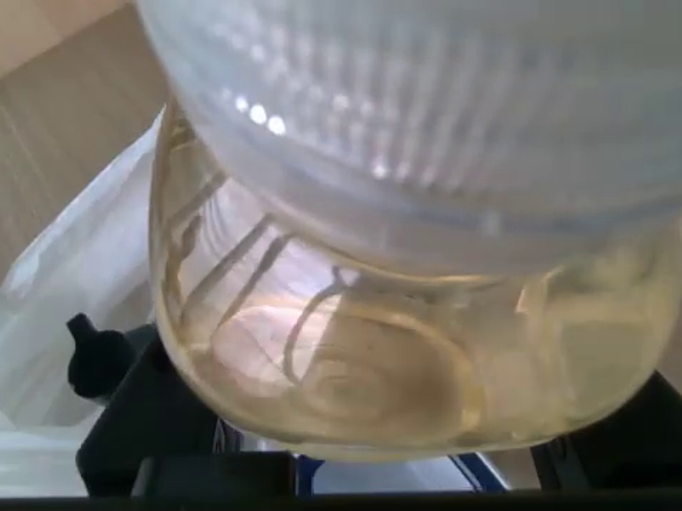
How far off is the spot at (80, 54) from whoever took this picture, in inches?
21.5 in

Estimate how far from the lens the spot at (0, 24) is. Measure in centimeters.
49.2 cm

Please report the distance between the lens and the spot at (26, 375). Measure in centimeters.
31.4 cm

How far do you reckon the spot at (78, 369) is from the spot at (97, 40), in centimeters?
51.1 cm

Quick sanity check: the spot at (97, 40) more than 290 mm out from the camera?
yes

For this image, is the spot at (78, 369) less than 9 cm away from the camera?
no

